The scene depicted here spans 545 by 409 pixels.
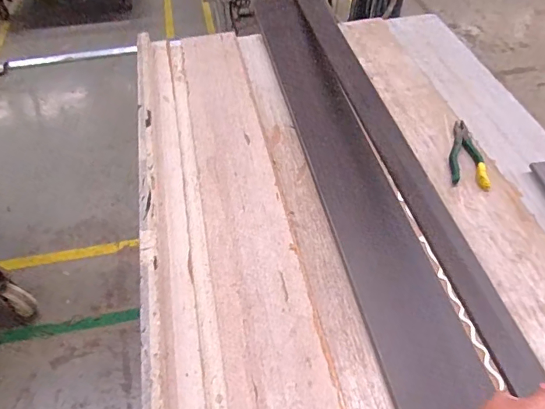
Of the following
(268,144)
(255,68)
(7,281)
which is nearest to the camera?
(268,144)

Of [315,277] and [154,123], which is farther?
[154,123]

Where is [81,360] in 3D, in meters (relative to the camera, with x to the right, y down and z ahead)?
(-0.629, 0.515, 1.496)

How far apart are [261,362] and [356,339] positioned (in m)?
0.15

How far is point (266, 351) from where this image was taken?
26.97 inches

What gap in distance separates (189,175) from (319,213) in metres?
0.29

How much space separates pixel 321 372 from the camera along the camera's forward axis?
66.4 cm

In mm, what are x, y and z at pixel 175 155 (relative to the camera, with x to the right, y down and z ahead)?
(-210, -107, 982)

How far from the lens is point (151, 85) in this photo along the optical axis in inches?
43.78

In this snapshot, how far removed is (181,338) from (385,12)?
2.23 meters

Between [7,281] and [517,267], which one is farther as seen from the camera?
[7,281]

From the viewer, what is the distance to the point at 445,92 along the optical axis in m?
1.12

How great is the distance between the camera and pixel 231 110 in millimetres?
1102

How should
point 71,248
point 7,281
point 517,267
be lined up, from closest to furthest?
1. point 517,267
2. point 7,281
3. point 71,248

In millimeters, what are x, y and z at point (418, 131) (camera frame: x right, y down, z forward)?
(330, -163, 1013)

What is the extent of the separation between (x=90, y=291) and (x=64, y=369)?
27.0cm

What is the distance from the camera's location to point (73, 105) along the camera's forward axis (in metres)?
2.62

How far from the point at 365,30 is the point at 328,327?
3.178ft

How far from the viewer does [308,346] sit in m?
0.69

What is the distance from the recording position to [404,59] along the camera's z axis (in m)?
1.24

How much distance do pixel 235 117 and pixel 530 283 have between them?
0.70 meters

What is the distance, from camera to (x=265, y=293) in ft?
2.47

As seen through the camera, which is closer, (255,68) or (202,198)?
(202,198)
